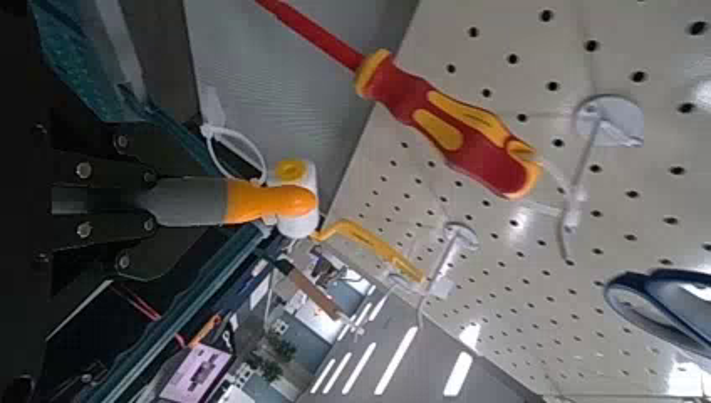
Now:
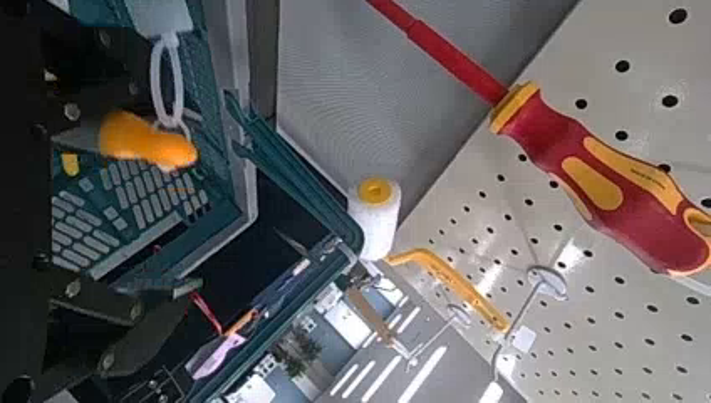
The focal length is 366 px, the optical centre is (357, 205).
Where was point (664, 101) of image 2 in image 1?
[509, 59]
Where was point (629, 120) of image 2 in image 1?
[489, 78]
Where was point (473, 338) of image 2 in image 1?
[416, 302]
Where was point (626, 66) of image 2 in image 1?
[475, 32]
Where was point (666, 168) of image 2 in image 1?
[522, 117]
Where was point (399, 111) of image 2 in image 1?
[313, 95]
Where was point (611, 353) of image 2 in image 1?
[522, 291]
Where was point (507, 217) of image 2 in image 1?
[417, 181]
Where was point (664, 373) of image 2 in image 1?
[562, 298]
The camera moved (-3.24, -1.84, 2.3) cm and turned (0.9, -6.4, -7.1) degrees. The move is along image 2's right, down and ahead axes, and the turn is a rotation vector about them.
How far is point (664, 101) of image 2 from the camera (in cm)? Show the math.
Same point in image 1: (509, 59)
Lens distortion: small
With the camera's turn undone = (509, 59) rotated by (-0.9, 6.4, 7.1) degrees = (576, 81)
Disparity in x = 576 − 664 = -88 px
Pixels from centre = 576 − 357 = 219 px
Depth = (focal length × move right − pixels from centre × move ahead) / disparity = (366 × (-3.24) − 219 × 2.3) / (-88) = (-1185.84 − 503.7) / (-88) = -1689.54 / (-88) = 19.2 cm
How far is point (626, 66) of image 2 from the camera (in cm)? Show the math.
Same point in image 1: (475, 32)
Lens distortion: small
With the camera's turn undone = (475, 32) rotated by (-0.9, 6.4, 7.1) degrees = (542, 50)
Disparity in x = 542 − 626 = -84 px
Pixels from centre = 542 − 357 = 185 px
Depth = (focal length × move right − pixels from centre × move ahead) / disparity = (366 × (-3.24) − 185 × 2.3) / (-84) = (-1185.84 − 425.5) / (-84) = -1611.34 / (-84) = 19.2 cm
